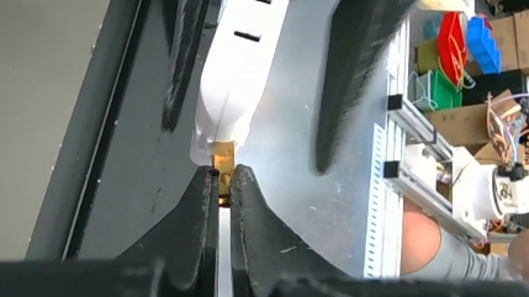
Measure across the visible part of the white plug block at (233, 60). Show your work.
Physical size: about 1.7 cm
Opposite edges: (208, 52), (268, 72)
Size in the image = sqrt((268 - 208)^2 + (72 - 52)^2) = 63 px
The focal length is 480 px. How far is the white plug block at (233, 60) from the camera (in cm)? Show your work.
Distance from the camera = focal length * physical size / size in the image = 480 * 1.7 / 63 = 13.0 cm
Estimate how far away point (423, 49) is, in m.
3.236
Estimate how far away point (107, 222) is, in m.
0.396
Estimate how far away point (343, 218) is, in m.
0.681
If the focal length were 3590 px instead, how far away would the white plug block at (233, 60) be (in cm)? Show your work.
Distance from the camera = focal length * physical size / size in the image = 3590 * 1.7 / 63 = 96.9 cm
